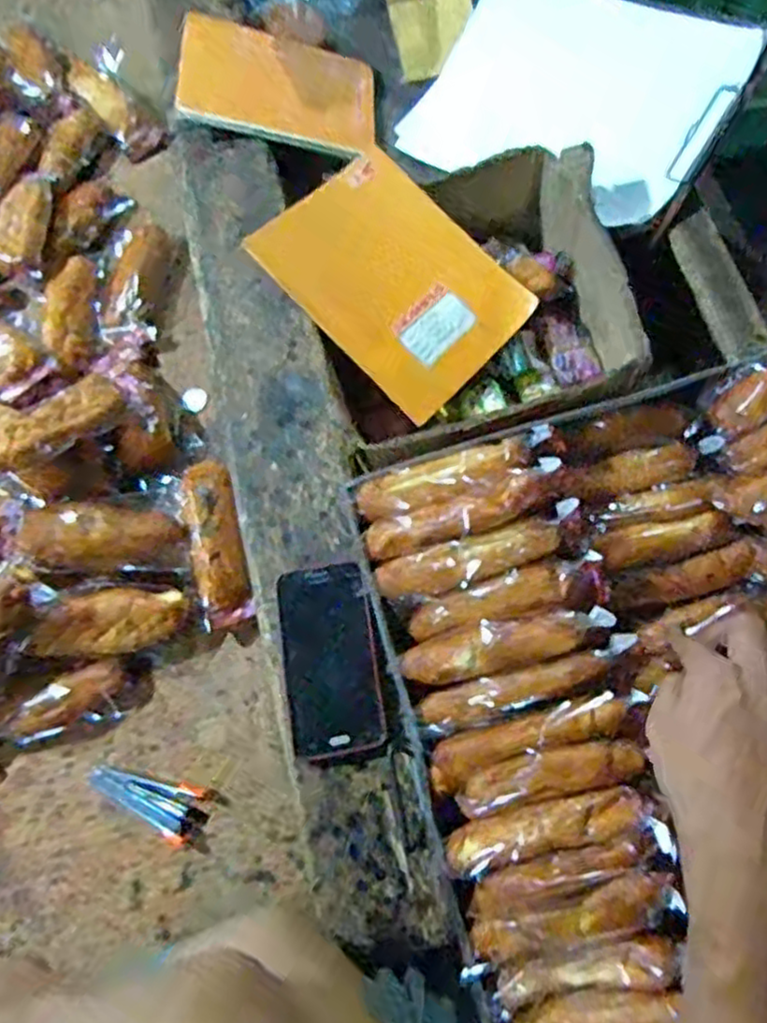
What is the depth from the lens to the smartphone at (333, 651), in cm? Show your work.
Edges: (315, 568), (341, 761)
Physical size parallel to the image plane ≈ 15.3 cm
Apparent size = √((341 - 315)² + (761 - 568)²) = 195 px
Focal length ≈ 690 px
Depth = focal length × physical size / apparent size = 690 × 15.3 / 195 = 54.1 cm
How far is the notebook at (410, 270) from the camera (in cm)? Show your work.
Edges: (308, 195), (482, 367)
Physical size parallel to the image plane ≈ 21.4 cm
Apparent size = √((482 - 308)² + (367 - 195)²) = 245 px
Depth = focal length × physical size / apparent size = 690 × 21.4 / 245 = 60.3 cm
